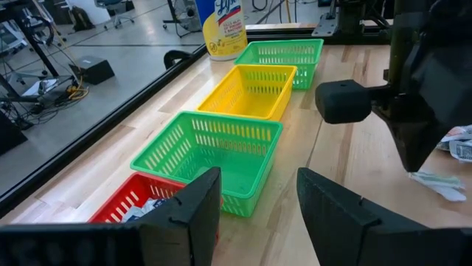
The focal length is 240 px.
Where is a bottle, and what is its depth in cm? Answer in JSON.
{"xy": [220, 12], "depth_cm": 53.2}
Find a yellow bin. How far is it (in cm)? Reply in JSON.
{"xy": [251, 94], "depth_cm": 44.6}
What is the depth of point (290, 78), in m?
0.367
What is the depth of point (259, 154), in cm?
31.8
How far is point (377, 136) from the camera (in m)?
0.319
